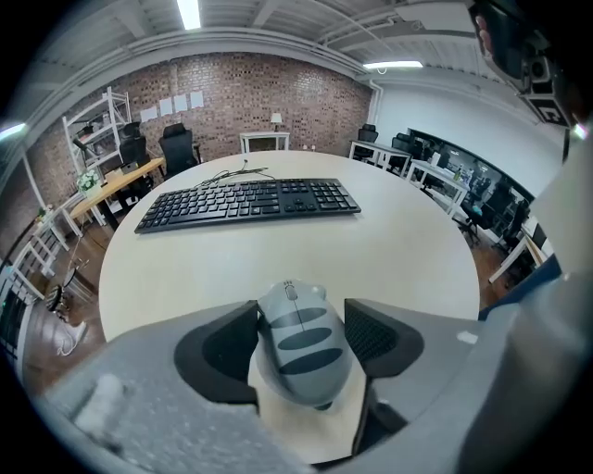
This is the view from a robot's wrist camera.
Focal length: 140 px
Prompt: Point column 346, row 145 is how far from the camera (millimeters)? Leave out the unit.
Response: 3570

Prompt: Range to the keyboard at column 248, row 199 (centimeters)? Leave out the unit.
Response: 23.9

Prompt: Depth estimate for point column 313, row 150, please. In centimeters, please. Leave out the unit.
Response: 323.2

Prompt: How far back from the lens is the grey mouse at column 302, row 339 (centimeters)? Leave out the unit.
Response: 6.1

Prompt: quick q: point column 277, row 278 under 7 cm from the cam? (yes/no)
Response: No

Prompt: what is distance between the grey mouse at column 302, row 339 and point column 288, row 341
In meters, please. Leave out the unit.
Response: 0.007

